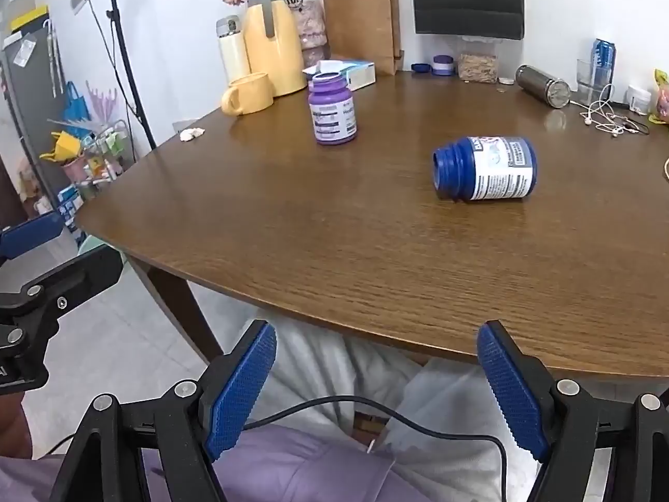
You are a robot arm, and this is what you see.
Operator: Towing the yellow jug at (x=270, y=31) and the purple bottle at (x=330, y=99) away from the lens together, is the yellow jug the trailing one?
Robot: no
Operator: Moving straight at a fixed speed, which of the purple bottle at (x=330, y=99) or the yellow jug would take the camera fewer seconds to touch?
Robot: the purple bottle
